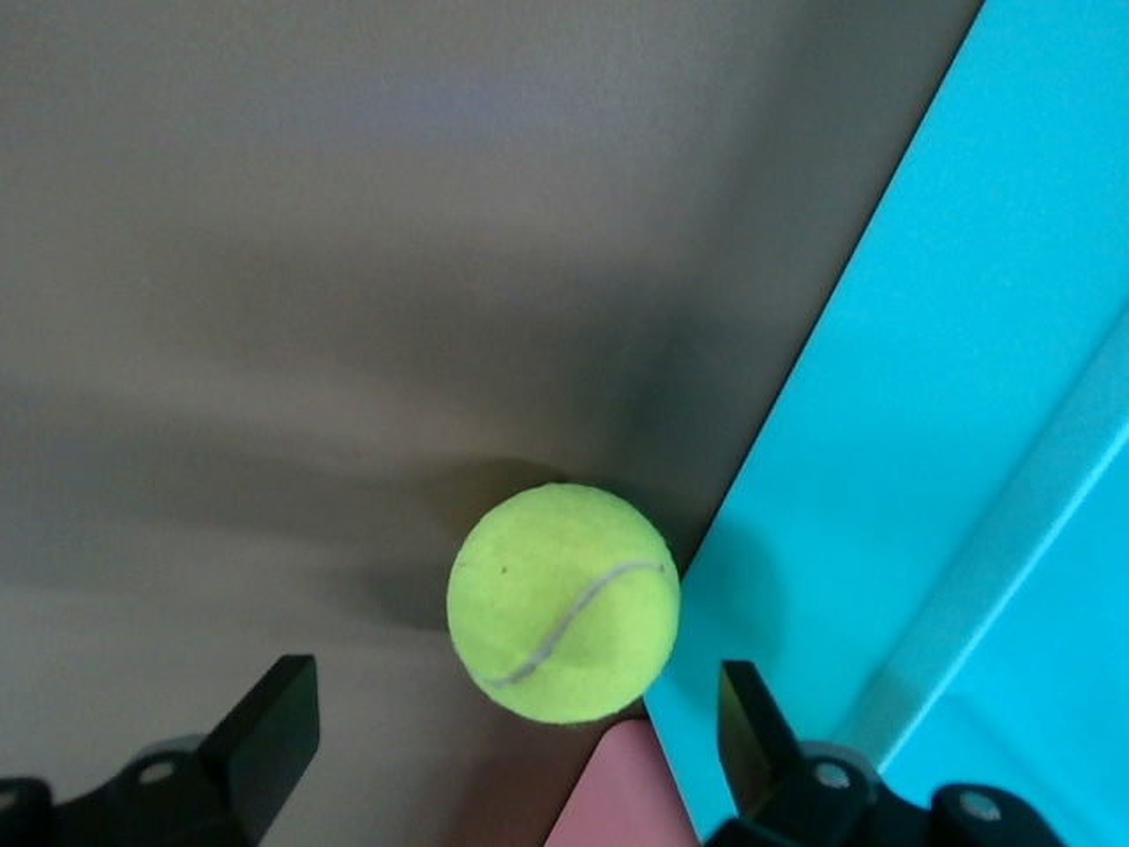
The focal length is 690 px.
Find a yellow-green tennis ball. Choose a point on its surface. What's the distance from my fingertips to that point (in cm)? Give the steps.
Where the fingertips would meet: at (524, 675), depth: about 16.4 cm
Yellow-green tennis ball: at (561, 590), depth: about 16.9 cm
Ahead = object depth - fingertip depth = 16.9 - 16.4 = 0.5 cm
Right of the fingertips: about 0.9 cm
Down from the fingertips: about -1.9 cm
Distance = sqrt(ahead^2 + right^2 + down^2) = sqrt(0.5^2 + 0.9^2 + (-1.9)^2) = 2.2 cm
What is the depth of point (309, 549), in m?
0.199
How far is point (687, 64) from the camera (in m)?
0.172
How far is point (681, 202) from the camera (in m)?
0.188
